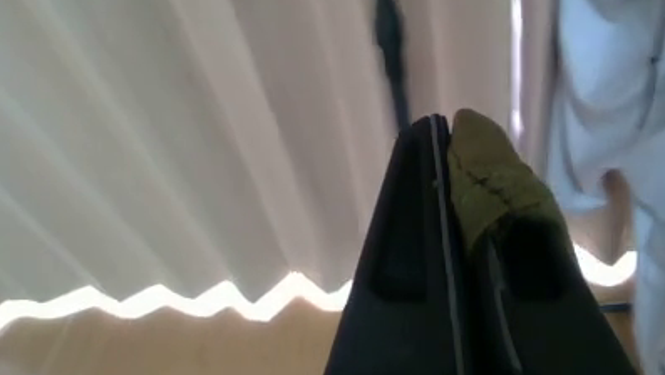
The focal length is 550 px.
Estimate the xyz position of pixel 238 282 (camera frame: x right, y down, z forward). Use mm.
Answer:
(-211, 214, 1298)

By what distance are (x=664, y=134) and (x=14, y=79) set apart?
93.2 centimetres

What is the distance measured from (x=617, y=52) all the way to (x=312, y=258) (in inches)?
30.44

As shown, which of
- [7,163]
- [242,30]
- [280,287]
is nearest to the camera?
[242,30]

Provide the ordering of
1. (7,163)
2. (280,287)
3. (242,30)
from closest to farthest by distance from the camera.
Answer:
(242,30)
(7,163)
(280,287)

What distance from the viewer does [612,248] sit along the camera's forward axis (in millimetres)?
1109

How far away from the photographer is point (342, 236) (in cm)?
115.3

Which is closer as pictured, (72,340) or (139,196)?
(139,196)

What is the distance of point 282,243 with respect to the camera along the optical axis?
1.172 meters

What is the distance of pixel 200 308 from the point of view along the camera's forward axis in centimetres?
138.2

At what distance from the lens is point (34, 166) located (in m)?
1.052

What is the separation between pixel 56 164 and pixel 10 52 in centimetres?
23.2

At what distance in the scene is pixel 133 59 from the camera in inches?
34.35

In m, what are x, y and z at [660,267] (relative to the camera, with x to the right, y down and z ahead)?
(0.479, 0.118, 0.750)

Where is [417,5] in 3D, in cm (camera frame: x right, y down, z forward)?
(11.6, -25.1, 73.3)

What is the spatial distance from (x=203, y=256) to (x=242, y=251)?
0.286 ft

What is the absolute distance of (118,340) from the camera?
54.55 inches

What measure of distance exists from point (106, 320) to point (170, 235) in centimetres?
40.1

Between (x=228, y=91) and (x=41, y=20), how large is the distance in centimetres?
27.4

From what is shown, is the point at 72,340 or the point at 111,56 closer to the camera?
the point at 111,56

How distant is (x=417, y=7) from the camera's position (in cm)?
73.6

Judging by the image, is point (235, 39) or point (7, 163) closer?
point (235, 39)

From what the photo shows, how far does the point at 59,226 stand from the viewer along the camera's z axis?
118.1 cm
